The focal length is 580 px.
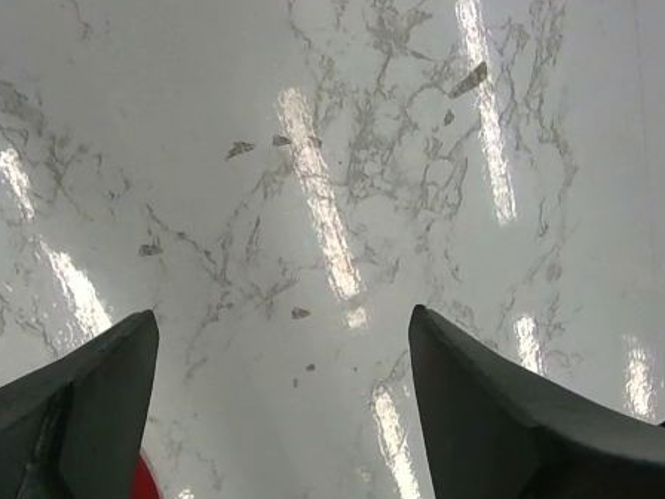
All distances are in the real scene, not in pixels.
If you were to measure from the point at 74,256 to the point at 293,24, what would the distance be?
0.469ft

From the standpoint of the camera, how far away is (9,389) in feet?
0.294

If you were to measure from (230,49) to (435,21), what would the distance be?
0.343 ft

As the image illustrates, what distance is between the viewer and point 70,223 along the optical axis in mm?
247

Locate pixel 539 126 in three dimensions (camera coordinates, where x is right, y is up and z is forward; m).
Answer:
(0.114, 0.068, 0.332)

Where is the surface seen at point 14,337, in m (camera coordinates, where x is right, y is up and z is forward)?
(-0.143, -0.040, 0.250)

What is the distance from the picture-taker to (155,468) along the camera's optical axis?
29.7 centimetres

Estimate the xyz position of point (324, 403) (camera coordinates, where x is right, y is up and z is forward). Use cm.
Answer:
(-0.5, -8.6, 32.8)

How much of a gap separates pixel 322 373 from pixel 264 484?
0.241 ft

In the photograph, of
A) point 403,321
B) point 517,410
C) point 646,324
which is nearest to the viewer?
point 517,410

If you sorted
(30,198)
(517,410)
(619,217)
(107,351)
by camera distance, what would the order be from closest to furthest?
(517,410), (107,351), (30,198), (619,217)

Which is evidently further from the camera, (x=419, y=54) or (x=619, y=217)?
(x=619, y=217)

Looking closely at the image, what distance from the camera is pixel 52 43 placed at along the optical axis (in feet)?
0.736

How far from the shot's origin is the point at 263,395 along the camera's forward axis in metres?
0.311

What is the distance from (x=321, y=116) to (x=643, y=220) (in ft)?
0.769

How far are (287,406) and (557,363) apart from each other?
0.616 feet

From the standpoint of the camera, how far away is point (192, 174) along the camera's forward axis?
0.262 metres

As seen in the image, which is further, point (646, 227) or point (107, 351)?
point (646, 227)

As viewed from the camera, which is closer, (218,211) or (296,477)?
(218,211)

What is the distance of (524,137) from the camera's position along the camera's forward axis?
0.330 meters

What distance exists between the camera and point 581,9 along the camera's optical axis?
1.053 feet

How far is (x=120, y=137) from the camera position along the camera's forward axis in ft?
0.804

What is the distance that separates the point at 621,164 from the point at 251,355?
24.9 cm
